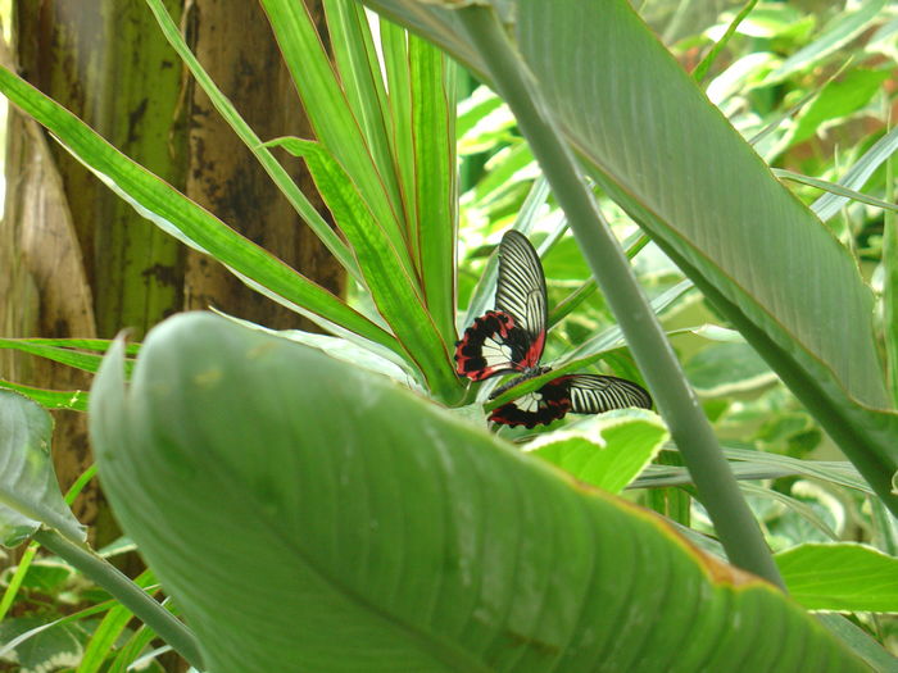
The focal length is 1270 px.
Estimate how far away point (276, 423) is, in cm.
39.1
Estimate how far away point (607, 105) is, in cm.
59.8
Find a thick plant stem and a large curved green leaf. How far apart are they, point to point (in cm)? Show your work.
Thick plant stem: at (622, 299), depth ≈ 54.5 cm
Large curved green leaf: at (399, 532), depth ≈ 41.8 cm
Offset across the image ≈ 12.2 cm
Depth offset = 54.5 - 41.8 = 12.7 cm
Straight-line distance = sqrt(offset across the image^2 + depth offset^2) = sqrt(12.2^2 + 12.7^2) = 17.6 cm
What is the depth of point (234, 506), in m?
0.404
